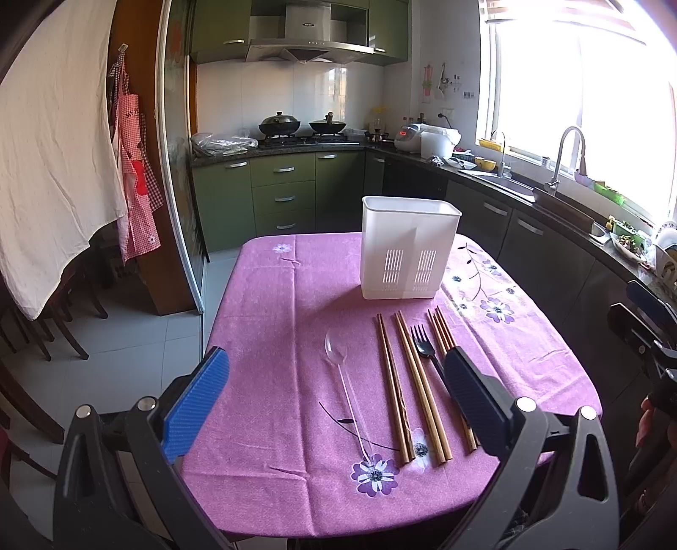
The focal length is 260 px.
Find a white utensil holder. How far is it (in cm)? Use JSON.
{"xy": [407, 235], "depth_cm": 36.1}
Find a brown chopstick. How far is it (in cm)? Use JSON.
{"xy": [407, 457], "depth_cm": 21.4}
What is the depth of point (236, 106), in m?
1.72
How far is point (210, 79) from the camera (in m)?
1.50
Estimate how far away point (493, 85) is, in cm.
120.6
